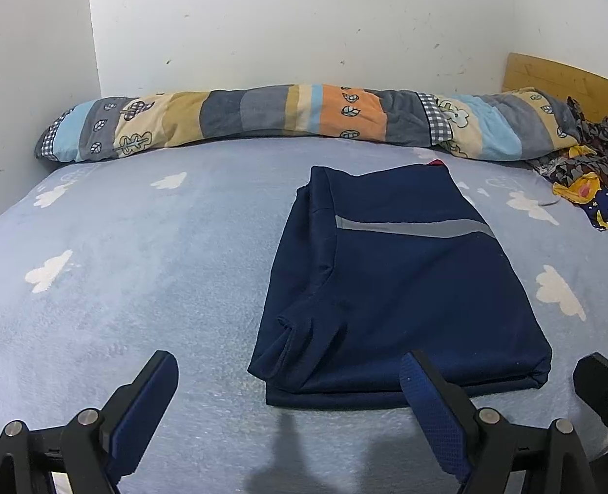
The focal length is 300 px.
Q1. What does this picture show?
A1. A folded navy garment with a grey stripe lies on a pale blue bed, with a long patchwork roll at the far side and gripper fingers in the foreground.

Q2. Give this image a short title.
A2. Folded navy cloth on a bed

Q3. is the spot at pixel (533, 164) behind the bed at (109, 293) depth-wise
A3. yes

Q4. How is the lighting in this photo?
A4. The scene is evenly and brightly lit, with soft shadows on the bed near the gripper.

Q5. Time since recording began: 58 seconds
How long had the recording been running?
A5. The recording had been running for 58 seconds.

